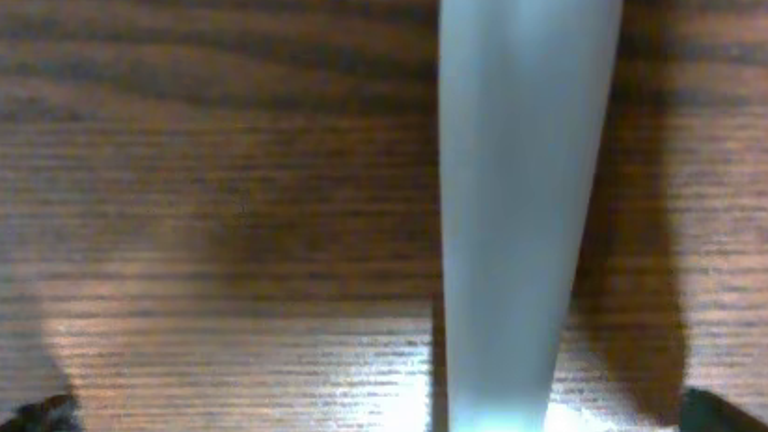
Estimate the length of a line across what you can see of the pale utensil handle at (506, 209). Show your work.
Real size ~ 2.0 cm
Endpoints: (440, 205), (587, 215)
Size in pixels = sqrt((587 - 440)**2 + (215 - 205)**2) = 147 px
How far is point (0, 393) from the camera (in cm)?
9.5
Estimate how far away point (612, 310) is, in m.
0.094
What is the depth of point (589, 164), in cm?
7.9
